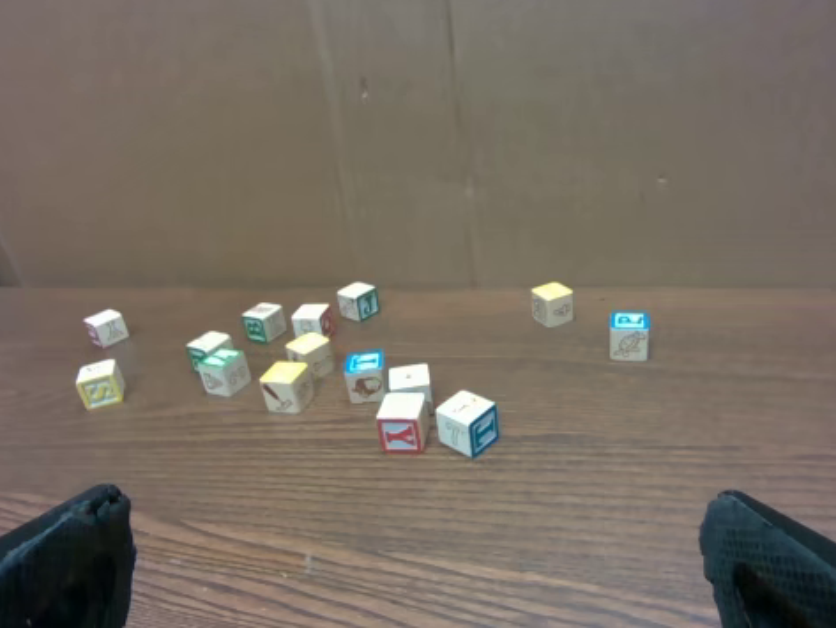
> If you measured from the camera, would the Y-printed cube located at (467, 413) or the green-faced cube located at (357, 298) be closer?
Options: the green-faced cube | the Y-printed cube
the Y-printed cube
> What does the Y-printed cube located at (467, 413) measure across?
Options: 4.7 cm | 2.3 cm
4.7 cm
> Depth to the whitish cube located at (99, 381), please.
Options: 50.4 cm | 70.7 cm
50.4 cm
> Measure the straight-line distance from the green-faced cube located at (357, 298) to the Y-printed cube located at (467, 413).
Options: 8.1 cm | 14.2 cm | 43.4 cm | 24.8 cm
24.8 cm
